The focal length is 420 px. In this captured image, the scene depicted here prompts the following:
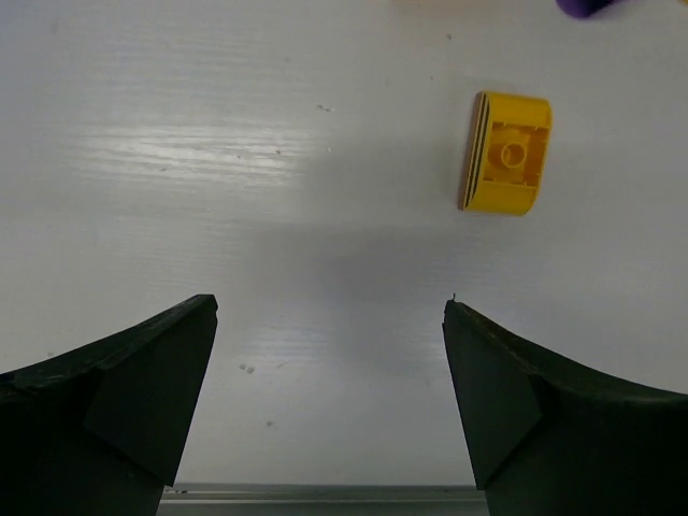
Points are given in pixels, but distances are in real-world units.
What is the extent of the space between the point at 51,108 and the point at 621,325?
357 millimetres

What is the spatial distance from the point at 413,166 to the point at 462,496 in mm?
224

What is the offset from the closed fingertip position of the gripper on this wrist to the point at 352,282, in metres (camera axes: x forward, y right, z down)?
(0.102, 0.011, -0.005)

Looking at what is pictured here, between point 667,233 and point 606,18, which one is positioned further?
point 667,233

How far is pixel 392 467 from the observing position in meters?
0.279

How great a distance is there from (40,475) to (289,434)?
0.218 m

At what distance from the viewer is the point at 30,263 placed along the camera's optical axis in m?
0.239

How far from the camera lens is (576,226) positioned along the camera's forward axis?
25.1 cm

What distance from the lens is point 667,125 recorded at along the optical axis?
0.241 metres

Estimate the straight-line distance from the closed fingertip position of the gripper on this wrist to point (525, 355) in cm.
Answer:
7.3

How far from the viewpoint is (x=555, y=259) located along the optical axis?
0.255 metres

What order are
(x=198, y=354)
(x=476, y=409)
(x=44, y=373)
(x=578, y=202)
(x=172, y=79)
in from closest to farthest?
(x=44, y=373), (x=476, y=409), (x=198, y=354), (x=172, y=79), (x=578, y=202)

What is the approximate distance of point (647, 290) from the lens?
26.2cm

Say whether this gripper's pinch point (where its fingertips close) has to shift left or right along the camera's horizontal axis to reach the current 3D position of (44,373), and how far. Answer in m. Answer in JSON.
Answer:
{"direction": "left", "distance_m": 0.051}

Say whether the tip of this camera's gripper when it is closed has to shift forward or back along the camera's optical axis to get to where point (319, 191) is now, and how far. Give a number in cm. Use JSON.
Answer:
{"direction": "forward", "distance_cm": 9.0}

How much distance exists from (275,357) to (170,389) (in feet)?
0.484

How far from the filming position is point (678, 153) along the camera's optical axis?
24.5 cm

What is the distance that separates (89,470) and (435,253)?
205 millimetres

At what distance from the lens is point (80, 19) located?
0.215m

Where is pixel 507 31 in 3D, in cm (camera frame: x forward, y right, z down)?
(22.6, 8.9, -12.5)

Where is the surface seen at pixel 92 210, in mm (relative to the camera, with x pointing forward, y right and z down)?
(235, -141, -29)

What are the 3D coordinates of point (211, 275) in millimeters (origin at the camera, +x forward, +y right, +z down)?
(246, -77, 8)

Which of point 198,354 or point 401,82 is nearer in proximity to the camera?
point 198,354

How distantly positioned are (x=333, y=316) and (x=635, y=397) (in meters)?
0.199

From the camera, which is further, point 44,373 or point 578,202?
point 578,202

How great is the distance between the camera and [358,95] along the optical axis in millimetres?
229

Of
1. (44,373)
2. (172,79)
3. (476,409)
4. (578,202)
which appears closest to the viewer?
(44,373)
